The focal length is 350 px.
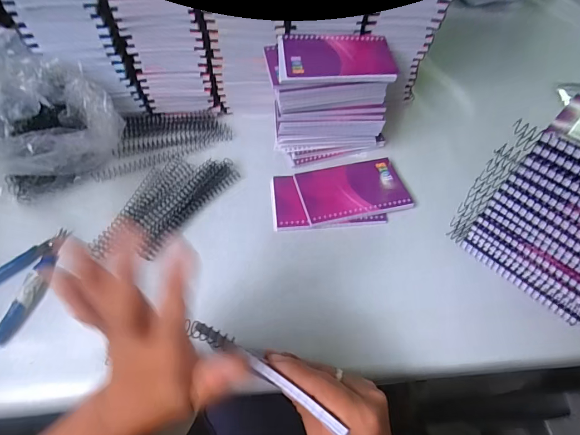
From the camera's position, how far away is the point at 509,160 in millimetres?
316

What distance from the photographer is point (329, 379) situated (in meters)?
0.253

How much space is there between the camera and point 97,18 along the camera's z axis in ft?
1.244

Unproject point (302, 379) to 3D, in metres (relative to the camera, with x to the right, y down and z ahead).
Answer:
(0.009, 0.116, 0.250)

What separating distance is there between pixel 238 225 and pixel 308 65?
203 mm

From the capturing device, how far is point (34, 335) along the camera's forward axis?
13.33 inches

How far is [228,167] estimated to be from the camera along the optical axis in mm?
456

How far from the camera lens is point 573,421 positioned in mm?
656

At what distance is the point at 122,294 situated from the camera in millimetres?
190

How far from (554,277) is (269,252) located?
11.10 inches

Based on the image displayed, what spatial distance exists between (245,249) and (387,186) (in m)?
0.191

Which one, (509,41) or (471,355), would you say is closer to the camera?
(471,355)

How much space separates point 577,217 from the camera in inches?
11.63

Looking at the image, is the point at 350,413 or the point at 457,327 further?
the point at 457,327

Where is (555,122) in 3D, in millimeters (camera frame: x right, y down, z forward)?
(225, -80, 294)

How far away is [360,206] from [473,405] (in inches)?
31.13

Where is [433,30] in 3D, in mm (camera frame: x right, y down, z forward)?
(186, -242, 450)

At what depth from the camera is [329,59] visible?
0.408m

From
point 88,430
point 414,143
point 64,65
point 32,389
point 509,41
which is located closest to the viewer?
point 88,430

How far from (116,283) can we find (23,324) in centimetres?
23.5

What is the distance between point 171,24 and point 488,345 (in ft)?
1.635

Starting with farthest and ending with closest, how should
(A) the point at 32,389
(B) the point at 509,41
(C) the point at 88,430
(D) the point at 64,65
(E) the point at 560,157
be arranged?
(B) the point at 509,41 → (D) the point at 64,65 → (A) the point at 32,389 → (E) the point at 560,157 → (C) the point at 88,430

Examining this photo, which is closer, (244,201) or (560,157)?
(560,157)
